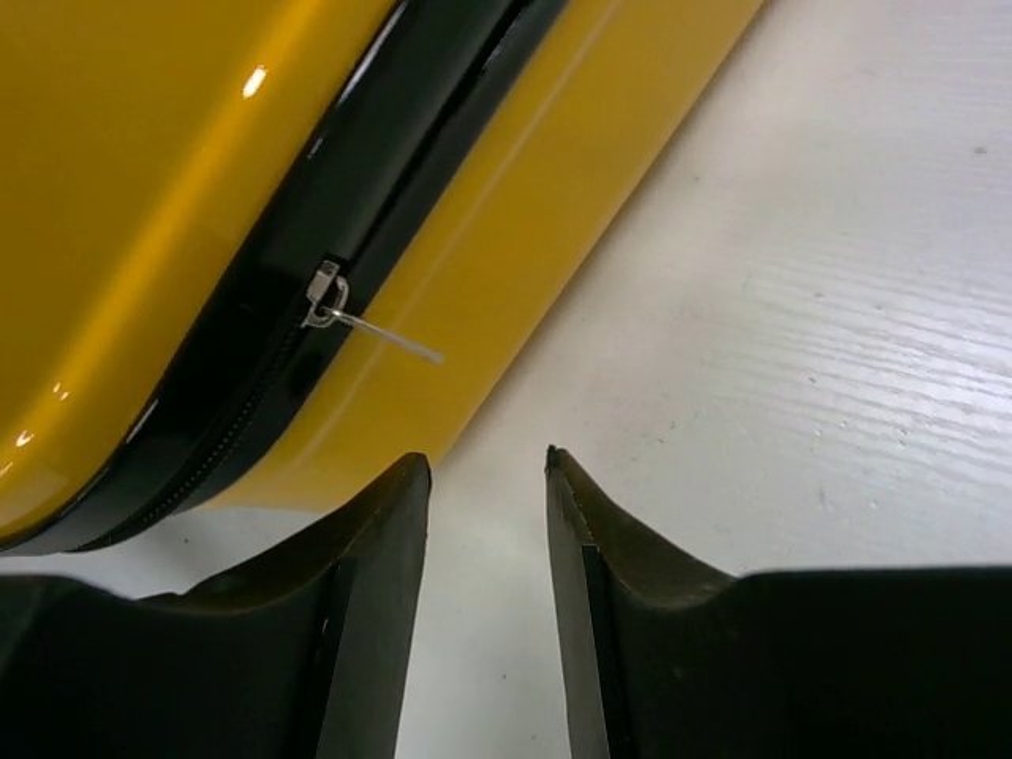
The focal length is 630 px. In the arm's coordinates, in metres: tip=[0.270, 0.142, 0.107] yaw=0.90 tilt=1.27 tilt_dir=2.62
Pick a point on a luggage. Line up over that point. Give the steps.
Luggage: pixel (237, 177)
Going straight down, the gripper lands at: (595, 513)
Gap right in the picture ≈ -0.009 m
Gap up in the picture ≈ 0.034 m
Picture right, in the arm's axes = (cos(yaw), sin(yaw)) = (cos(0.90), sin(0.90)) = (0.622, 0.783)
Picture up, in the arm's axes = (-sin(yaw), cos(yaw)) = (-0.783, 0.622)
Move = gap right × picture right + gap up × picture up = -0.009 × (0.622, 0.783) + 0.034 × (-0.783, 0.622) = (-0.032, 0.014) m
Target = tip + move = (0.270, 0.142) + (-0.032, 0.014) = (0.238, 0.156) m
Distance to move = √((-0.032)² + 0.014²) = 0.035 m
Lined up already (within 0.02 m)? 0.035 ≥ 0.02, so no
